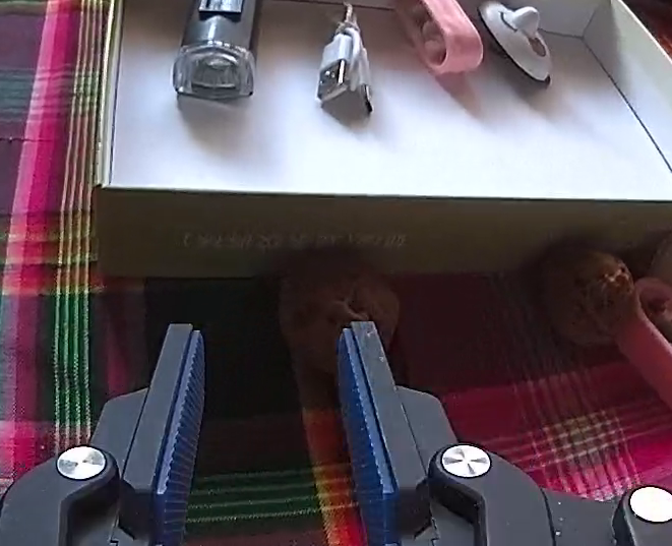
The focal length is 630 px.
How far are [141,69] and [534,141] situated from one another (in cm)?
15.6

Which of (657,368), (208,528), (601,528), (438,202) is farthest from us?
(657,368)

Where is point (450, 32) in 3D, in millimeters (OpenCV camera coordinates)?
(48, -95, 235)

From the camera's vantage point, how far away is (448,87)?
24.7 cm

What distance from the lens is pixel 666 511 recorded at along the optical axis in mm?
72

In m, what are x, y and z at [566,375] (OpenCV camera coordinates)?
(0.071, 0.033, 0.183)

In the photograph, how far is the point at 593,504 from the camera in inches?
3.21

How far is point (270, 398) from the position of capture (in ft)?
0.51

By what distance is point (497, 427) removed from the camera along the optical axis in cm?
16.7

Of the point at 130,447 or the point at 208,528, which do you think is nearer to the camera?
the point at 130,447

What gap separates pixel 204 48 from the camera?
193 millimetres

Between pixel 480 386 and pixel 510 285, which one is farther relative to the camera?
pixel 510 285

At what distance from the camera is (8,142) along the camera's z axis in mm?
178

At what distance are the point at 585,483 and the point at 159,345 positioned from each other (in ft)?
0.41

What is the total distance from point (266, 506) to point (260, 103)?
13.7 cm

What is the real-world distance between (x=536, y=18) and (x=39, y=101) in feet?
0.69

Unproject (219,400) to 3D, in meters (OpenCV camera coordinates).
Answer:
(-0.028, 0.032, 0.153)

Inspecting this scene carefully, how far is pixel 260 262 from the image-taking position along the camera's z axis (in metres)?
0.17

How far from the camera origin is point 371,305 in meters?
0.15

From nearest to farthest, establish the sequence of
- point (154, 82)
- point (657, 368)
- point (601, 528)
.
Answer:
point (601, 528)
point (657, 368)
point (154, 82)

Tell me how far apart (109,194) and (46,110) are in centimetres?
8.1

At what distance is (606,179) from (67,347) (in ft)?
0.69

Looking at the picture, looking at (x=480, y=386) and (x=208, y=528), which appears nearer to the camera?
(x=208, y=528)
